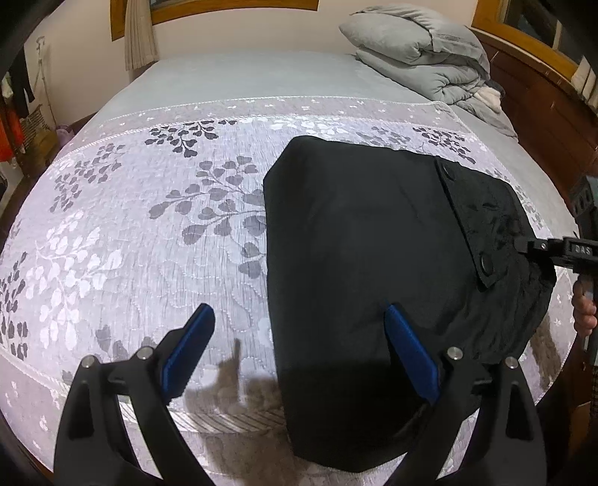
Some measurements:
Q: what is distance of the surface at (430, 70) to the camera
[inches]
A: 24.2 in.
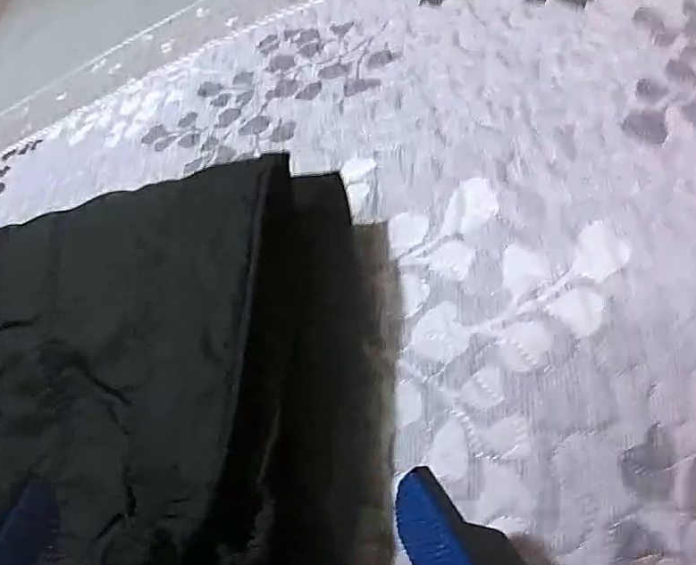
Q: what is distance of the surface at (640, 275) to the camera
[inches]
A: 7.6 in.
